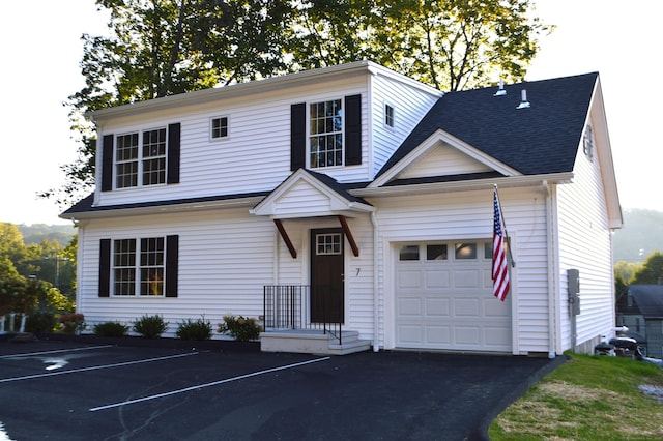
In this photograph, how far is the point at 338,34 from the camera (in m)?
25.7

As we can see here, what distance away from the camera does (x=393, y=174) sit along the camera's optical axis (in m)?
13.1

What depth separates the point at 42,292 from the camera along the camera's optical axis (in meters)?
17.9

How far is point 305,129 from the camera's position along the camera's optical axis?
14.8 metres

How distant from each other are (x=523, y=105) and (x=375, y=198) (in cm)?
418

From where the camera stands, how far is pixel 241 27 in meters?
25.1

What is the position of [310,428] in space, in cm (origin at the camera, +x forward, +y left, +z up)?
(697, 23, -222)

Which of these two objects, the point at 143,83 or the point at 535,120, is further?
the point at 143,83

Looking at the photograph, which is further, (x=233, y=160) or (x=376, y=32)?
(x=376, y=32)

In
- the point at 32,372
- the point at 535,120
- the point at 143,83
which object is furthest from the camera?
the point at 143,83

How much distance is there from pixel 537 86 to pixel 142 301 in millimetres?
11101

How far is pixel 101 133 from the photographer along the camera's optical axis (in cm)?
1806

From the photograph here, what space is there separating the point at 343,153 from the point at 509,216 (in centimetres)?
395

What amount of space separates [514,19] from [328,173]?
46.7 ft

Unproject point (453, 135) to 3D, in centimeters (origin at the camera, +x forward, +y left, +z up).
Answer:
(1322, -246, 173)

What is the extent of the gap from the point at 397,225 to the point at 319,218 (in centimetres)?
174

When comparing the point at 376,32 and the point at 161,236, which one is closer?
the point at 161,236

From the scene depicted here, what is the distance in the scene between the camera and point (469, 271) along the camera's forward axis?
12.6m

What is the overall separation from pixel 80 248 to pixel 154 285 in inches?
111

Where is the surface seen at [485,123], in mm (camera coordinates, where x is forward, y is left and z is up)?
(14445, -3403, 2142)

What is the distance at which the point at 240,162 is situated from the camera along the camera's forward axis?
615 inches

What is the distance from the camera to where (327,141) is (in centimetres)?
1463

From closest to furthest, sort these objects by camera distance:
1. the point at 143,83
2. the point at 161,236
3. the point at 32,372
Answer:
the point at 32,372, the point at 161,236, the point at 143,83
